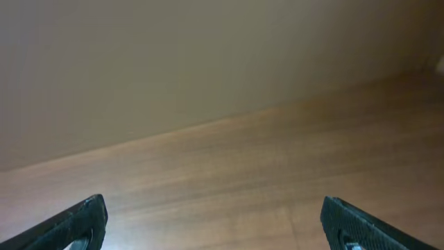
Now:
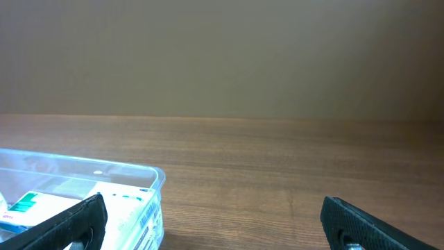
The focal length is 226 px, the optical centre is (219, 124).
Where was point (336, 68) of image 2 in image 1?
[309, 55]
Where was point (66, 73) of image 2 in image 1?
[34, 126]
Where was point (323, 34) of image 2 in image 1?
[290, 27]
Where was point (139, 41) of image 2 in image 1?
[98, 80]
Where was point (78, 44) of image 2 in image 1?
[33, 99]
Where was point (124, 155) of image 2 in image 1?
[130, 202]
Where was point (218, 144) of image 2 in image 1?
[212, 162]
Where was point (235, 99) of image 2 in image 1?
[215, 107]
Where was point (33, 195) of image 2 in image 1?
out of view
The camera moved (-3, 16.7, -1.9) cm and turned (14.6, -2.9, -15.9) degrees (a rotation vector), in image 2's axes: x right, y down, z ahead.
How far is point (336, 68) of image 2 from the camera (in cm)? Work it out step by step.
In image 1: (309, 55)
Lens distortion: small
Corrected for the turn = (309, 55) rotated by (-14.6, 2.9, 15.9) degrees = (327, 141)
Disparity in y = 141 - 68 = 73 px
Pixels from centre = 141 - 124 = 17 px
Depth = (focal length * move down - pixels from centre * move ahead) / disparity = (226 * 16.7 - 17 * (-1.9)) / 73 = (3774.2 - (-32.3)) / 73 = 3806.5 / 73 = 52.1 cm
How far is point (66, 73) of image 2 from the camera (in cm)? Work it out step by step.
In image 1: (34, 126)
Lens distortion: small
Corrected for the turn = (34, 126) rotated by (-14.6, 2.9, 15.9) degrees = (50, 134)
Disparity in y = 134 - 73 = 61 px
Pixels from centre = 134 - 124 = 10 px
Depth = (focal length * move down - pixels from centre * move ahead) / disparity = (226 * 16.7 - 10 * (-1.9)) / 61 = (3774.2 - (-19)) / 61 = 3793.2 / 61 = 62.2 cm
